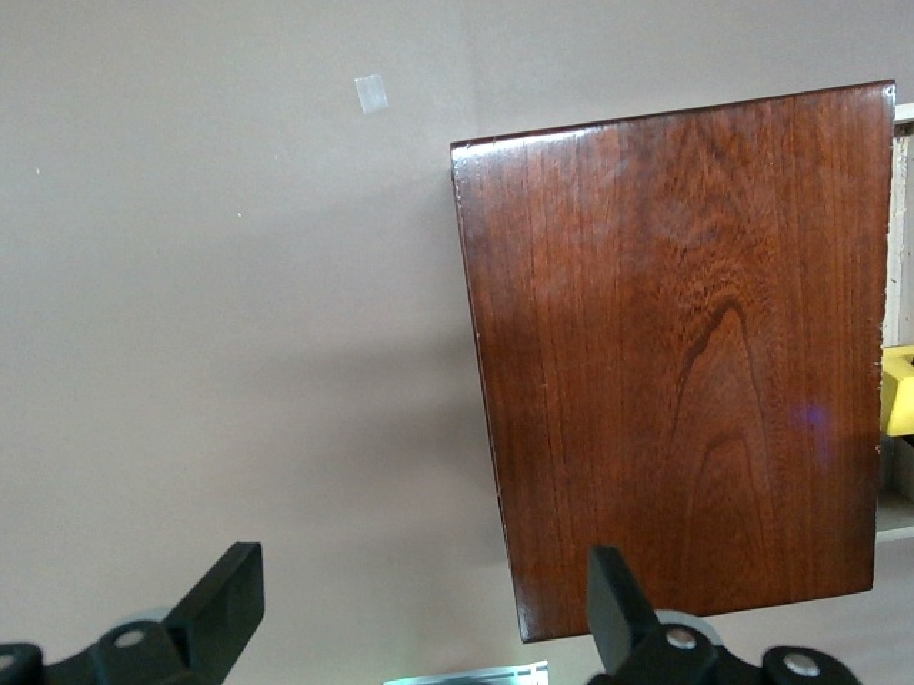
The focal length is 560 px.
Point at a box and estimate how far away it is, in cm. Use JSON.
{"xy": [671, 357], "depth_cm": 34.6}
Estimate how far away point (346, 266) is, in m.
0.534
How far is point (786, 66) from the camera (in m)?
0.504
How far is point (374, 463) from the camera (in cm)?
58.3
